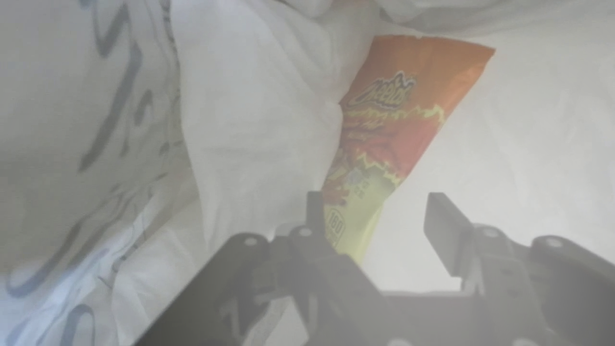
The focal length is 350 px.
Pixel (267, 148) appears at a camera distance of fourteen centimetres.
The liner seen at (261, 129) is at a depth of fourteen centimetres.
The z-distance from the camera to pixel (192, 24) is twelve centimetres.
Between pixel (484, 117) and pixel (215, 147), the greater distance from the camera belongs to pixel (484, 117).
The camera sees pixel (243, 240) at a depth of eleven centimetres.
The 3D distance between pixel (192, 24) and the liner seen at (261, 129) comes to four centimetres.
